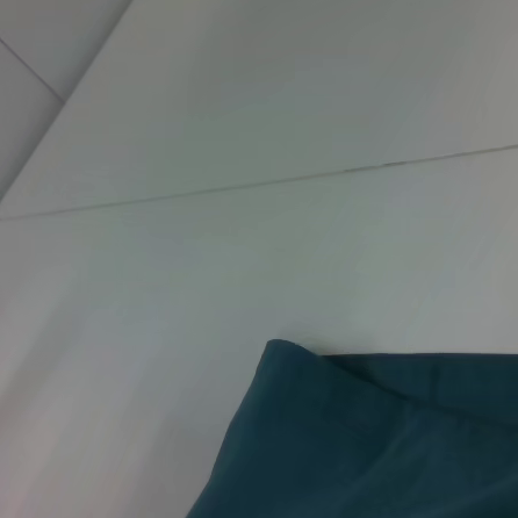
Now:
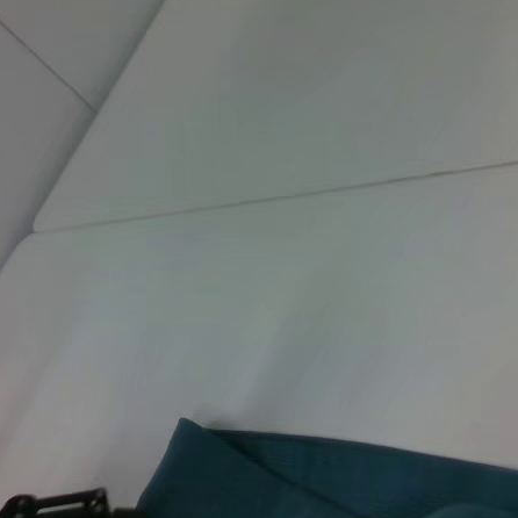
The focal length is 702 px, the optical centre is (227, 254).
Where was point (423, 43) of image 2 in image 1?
[382, 40]
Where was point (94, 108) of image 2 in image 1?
[61, 98]
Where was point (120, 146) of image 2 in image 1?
[85, 136]
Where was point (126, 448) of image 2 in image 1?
[78, 429]
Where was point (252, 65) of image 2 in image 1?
[218, 59]
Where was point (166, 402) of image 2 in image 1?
[120, 384]
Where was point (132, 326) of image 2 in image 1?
[90, 311]
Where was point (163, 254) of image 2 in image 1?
[123, 241]
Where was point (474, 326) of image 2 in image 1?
[418, 308]
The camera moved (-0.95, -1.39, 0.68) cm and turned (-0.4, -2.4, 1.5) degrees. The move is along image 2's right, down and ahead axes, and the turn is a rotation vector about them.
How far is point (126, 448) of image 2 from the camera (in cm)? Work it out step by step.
Same point in image 1: (78, 429)
Lens distortion: small
Without the rotation = (78, 429) rotated by (0.4, 2.4, -1.5) degrees = (113, 426)
Parallax in y = 426 − 448 = -22 px
Pixels from centre = 426 − 254 = 172 px
Depth = (focal length × move down − pixels from centre × move ahead) ÷ parallax = (702 × (-1.39) − 172 × 0.68) ÷ (-22) = (-975.78 − 116.96) ÷ (-22) = -1092.74 ÷ (-22) = 49.7 cm
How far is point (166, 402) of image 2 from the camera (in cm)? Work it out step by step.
Same point in image 1: (120, 384)
Lens distortion: small
Without the rotation = (120, 384) rotated by (0.4, 2.4, -1.5) degrees = (153, 381)
Parallax in y = 381 − 402 = -21 px
Pixels from centre = 381 − 254 = 127 px
Depth = (focal length × move down − pixels from centre × move ahead) ÷ parallax = (702 × (-1.39) − 127 × 0.68) ÷ (-21) = (-975.78 − 86.36) ÷ (-21) = -1062.14 ÷ (-21) = 50.6 cm
